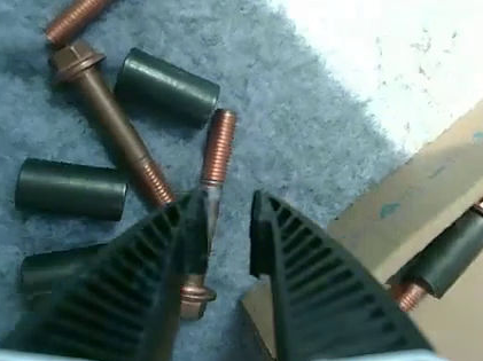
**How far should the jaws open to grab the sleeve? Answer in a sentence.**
Edge to edge, the sleeve spans 0.7 inches.

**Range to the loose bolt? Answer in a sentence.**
The z-distance from the camera to the loose bolt is 7.5 inches.

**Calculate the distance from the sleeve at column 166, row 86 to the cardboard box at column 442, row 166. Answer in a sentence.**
As the crow flies, the sleeve to the cardboard box is 4.1 inches.

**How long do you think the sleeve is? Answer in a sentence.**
Taking its longest dimension, the sleeve measures about 1.3 inches.

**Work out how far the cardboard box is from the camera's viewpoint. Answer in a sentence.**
Measured from the camera, the cardboard box is 7.4 inches away.

